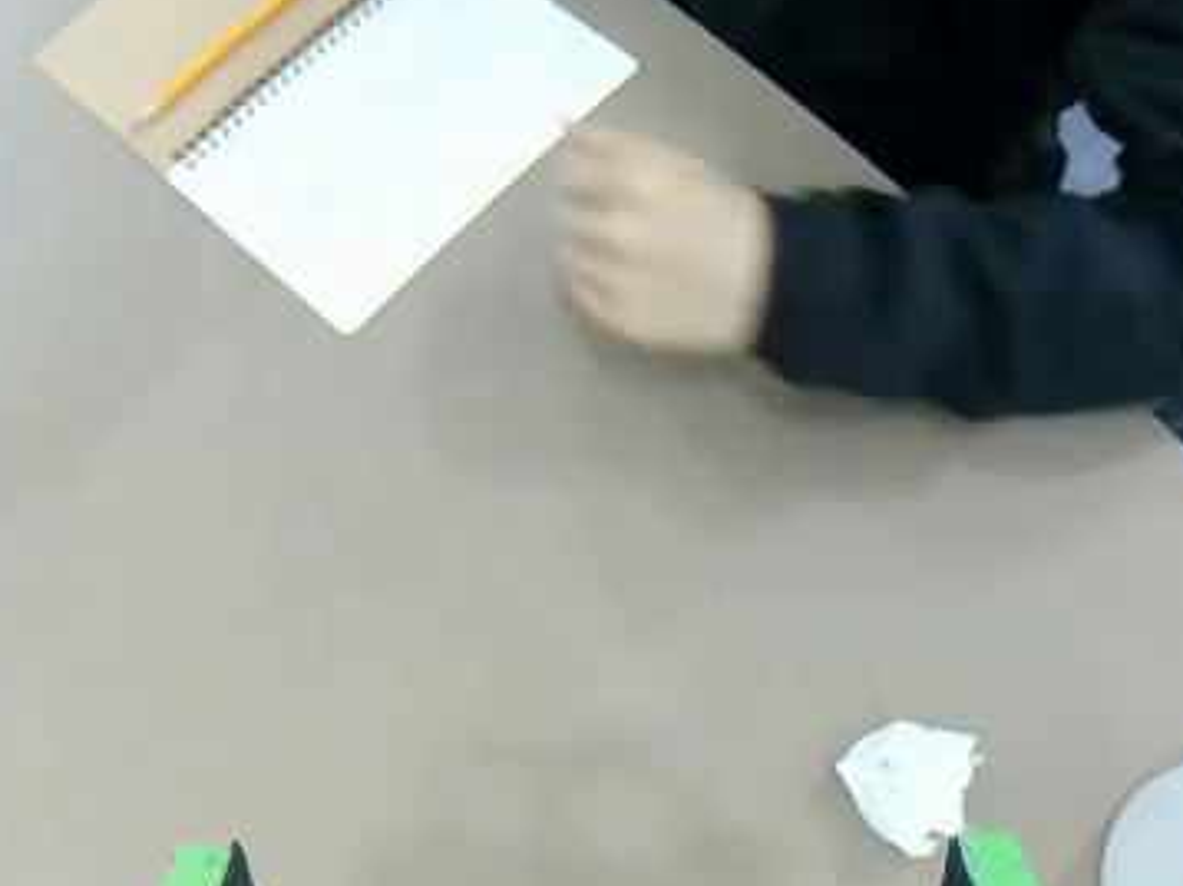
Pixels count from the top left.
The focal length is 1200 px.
Should the robot plan a wider path for the notebook than for the paper at pixel (907,771)? yes
To centre the notebook in the frame, would a left or right pan of the camera help? left
If the robot was trying to centre the notebook, did its aim overshoot to the right? yes
Which would take more wrapping paper to cover completely, the notebook or the paper at pixel (907,771)? the notebook
